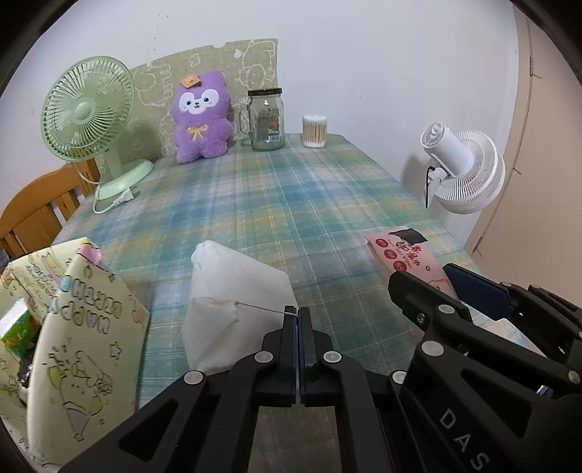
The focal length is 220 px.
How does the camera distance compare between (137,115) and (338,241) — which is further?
(137,115)

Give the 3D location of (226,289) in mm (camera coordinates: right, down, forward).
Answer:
(-34, 18, 109)

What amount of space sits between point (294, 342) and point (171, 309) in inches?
5.68

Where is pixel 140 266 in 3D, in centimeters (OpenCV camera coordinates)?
(-17.8, 1.4, 21.6)

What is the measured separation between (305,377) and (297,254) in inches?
6.31

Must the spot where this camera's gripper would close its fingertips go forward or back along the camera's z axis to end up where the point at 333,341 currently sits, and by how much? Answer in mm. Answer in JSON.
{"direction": "forward", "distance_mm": 28}

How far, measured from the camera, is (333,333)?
0.536 ft

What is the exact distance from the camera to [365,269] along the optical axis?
20.9 cm

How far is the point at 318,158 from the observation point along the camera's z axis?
0.413m

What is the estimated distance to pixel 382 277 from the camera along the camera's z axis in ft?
0.657

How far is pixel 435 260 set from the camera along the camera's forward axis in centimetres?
12.4

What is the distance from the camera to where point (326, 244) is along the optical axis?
23.4 cm

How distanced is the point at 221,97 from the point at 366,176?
1.158 ft

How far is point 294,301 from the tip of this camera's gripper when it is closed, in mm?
16

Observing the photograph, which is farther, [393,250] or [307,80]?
[307,80]

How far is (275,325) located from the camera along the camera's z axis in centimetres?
11.1

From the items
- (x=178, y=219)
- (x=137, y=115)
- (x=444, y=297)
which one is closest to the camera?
(x=444, y=297)

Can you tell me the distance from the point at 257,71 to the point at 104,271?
541mm

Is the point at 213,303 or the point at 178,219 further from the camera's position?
the point at 178,219

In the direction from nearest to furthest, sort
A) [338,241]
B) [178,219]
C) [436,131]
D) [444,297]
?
[444,297], [338,241], [178,219], [436,131]

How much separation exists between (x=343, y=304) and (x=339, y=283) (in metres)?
0.022

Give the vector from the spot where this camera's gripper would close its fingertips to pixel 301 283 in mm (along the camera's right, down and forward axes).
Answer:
(8, -8, 68)

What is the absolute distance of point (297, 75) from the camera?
42.6 centimetres

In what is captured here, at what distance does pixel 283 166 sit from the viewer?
380 millimetres

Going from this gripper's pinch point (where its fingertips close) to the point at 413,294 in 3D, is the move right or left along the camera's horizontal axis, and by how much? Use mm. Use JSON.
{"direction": "right", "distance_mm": 57}

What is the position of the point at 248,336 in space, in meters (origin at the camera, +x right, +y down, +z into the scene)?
(-0.020, 0.037, 0.094)

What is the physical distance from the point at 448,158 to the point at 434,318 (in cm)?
61.0
